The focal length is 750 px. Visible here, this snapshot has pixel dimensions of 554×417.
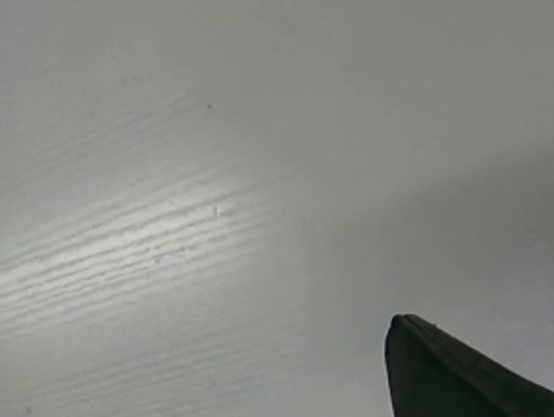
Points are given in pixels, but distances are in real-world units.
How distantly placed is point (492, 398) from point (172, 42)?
0.929 feet

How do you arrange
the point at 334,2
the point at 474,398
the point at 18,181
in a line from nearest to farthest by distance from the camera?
the point at 474,398, the point at 334,2, the point at 18,181

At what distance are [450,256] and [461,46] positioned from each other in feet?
0.297

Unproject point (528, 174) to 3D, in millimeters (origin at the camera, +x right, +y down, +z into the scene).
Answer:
(106, -14, 331)

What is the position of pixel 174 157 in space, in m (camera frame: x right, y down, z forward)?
(-0.049, -0.024, 0.353)

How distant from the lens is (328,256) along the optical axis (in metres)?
0.344

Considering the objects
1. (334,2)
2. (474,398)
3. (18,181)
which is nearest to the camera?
(474,398)

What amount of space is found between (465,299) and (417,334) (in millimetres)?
213

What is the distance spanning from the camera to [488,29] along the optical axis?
0.331 meters

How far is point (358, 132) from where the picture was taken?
0.340 metres

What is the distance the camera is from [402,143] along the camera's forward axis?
33.8 centimetres

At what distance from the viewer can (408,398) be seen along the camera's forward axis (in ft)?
0.446

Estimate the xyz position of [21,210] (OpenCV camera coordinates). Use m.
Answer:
(-0.128, 0.001, 0.364)

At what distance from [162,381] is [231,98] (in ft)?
0.457

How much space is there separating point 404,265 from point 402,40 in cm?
9.9

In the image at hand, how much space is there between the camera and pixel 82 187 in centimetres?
35.9

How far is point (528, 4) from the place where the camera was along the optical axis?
12.94 inches

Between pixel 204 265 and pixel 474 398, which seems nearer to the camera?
pixel 474 398

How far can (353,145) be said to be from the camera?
0.341 meters

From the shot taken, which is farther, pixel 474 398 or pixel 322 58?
pixel 322 58

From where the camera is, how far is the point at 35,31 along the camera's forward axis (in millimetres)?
361

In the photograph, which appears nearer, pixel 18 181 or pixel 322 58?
pixel 322 58

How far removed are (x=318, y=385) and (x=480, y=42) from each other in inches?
6.59
